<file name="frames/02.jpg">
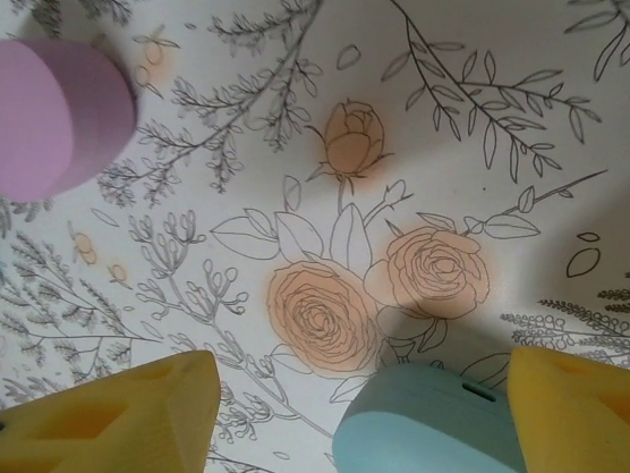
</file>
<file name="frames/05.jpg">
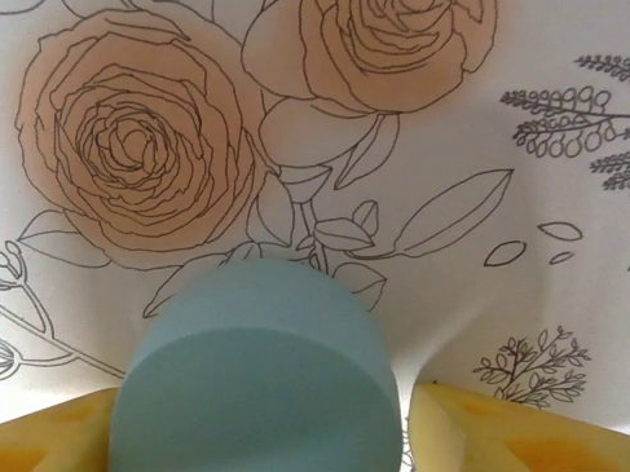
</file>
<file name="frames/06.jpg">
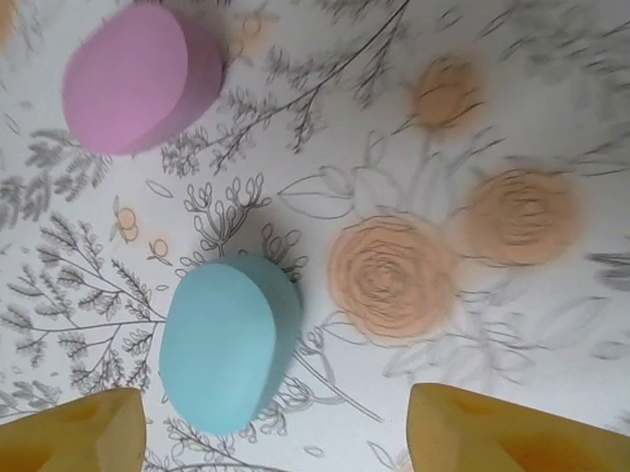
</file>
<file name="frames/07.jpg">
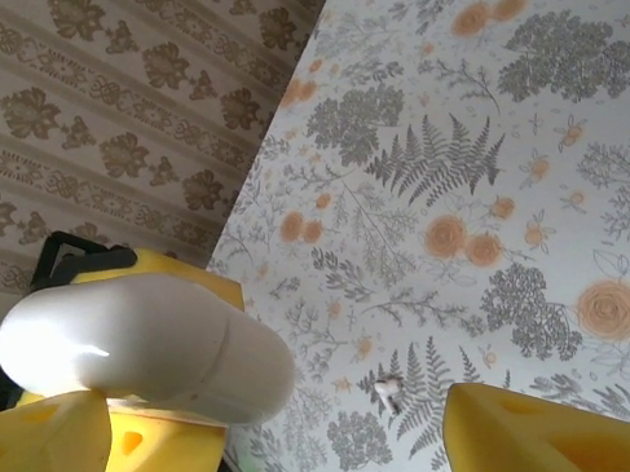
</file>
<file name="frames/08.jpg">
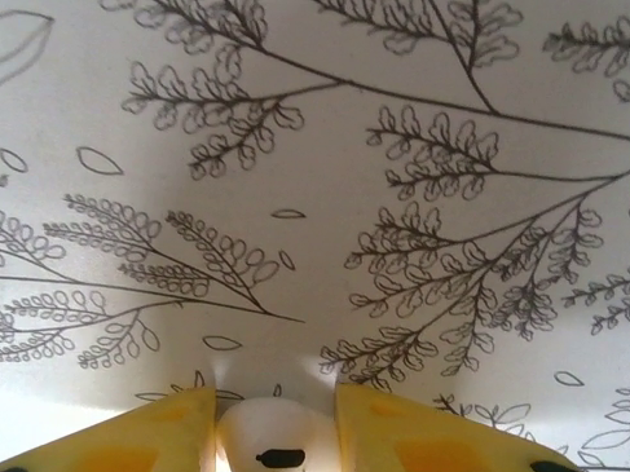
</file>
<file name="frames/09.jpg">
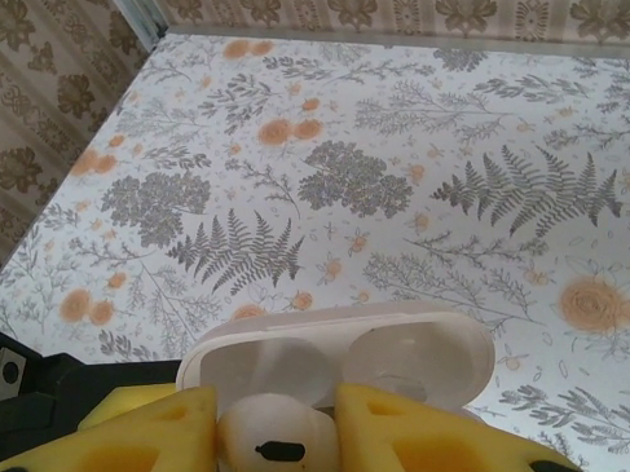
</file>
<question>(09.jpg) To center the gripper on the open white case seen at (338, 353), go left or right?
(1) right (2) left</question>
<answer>1</answer>
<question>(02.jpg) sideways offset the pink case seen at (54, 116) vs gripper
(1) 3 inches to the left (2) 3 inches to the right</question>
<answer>1</answer>
